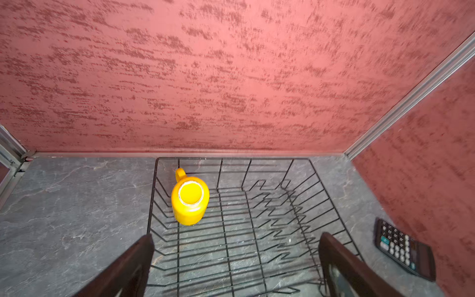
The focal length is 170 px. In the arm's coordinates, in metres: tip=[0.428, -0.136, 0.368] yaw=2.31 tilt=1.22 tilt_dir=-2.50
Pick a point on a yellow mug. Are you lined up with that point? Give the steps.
Yellow mug: at (190, 193)
Spot straight below the gripper: (192, 293)
Gap right in the picture ~ -0.034 m
Gap up in the picture ~ 0.146 m
Picture right, in the arm's axes = (cos(yaw), sin(yaw)) = (cos(2.31), sin(2.31)) = (-0.674, 0.739)
Picture up, in the arm's axes = (-sin(yaw), cos(yaw)) = (-0.739, -0.674)
Move = gap right * picture right + gap up * picture up = -0.034 * (-0.674, 0.739) + 0.146 * (-0.739, -0.674) = (-0.085, -0.124) m
Goal = tip + move = (0.428, -0.136) + (-0.085, -0.124) = (0.343, -0.260) m
Length of the move = sqrt((-0.085)**2 + (-0.124)**2) = 0.150 m
Lined up (within 0.02 m)? 0.150 >= 0.02, so no
